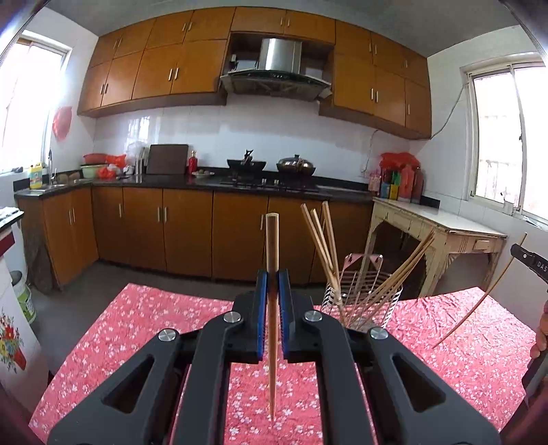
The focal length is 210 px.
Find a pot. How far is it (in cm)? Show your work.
Location: (295, 164)
Opposite edges: (277, 162), (313, 166)
Apparent span = √((313 - 277)² + (166 - 162)²) = 36 px
Actual span ≈ 28.2 cm
Depth = focal length · actual span / apparent span = 210 · 28.2 / 36 = 164.5 cm
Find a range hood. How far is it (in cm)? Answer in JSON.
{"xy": [276, 76], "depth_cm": 129.1}
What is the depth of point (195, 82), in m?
1.305
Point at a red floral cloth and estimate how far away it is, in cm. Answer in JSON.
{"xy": [134, 316], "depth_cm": 32.6}
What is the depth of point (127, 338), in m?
0.270
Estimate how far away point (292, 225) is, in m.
1.463
